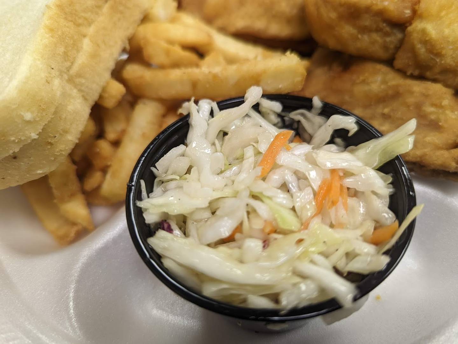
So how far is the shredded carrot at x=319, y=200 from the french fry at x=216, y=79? about 0.059 metres
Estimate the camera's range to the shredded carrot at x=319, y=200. about 0.128 metres
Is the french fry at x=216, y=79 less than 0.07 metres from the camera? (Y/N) N
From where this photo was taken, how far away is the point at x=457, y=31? about 0.149 metres
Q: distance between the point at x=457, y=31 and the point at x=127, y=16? about 0.104 metres
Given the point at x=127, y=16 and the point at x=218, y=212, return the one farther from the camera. the point at x=127, y=16
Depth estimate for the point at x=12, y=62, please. about 0.153 metres
